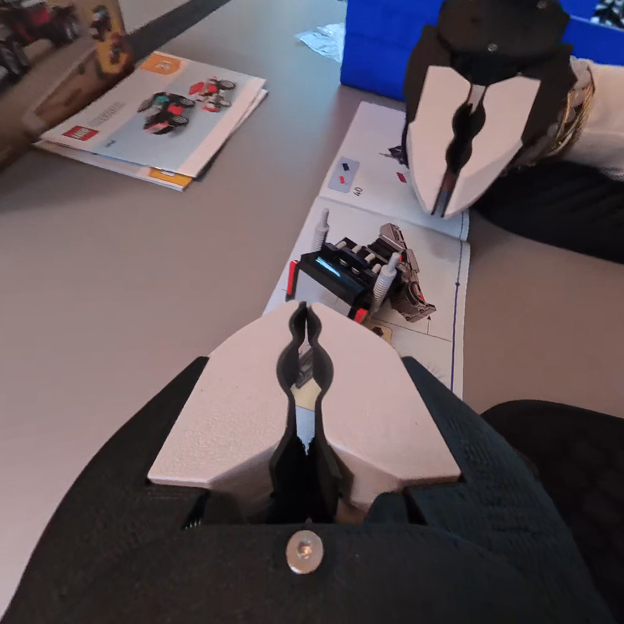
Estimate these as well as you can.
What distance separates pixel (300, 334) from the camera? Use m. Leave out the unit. 0.122
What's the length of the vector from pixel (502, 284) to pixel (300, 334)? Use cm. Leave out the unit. 19.2
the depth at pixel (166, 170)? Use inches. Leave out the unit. 10.3
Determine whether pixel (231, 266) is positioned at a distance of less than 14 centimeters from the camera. no
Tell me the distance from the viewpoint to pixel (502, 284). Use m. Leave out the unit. 0.244
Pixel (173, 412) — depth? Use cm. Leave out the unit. 7.6
